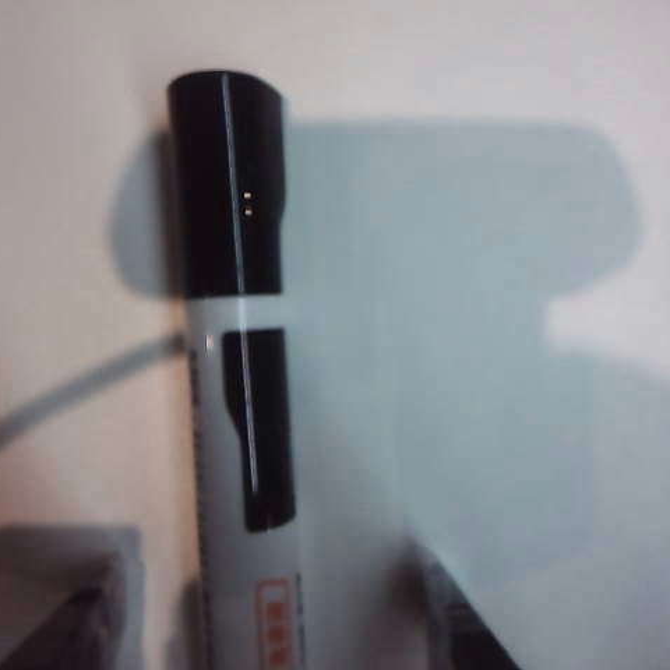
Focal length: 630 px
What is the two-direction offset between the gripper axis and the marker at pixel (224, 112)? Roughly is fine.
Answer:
The gripper should go 0.01 metres left and 0.06 metres up.
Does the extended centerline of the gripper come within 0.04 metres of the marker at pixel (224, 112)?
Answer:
no
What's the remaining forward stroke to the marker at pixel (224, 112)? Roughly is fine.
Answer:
0.03 metres along the approach axis.
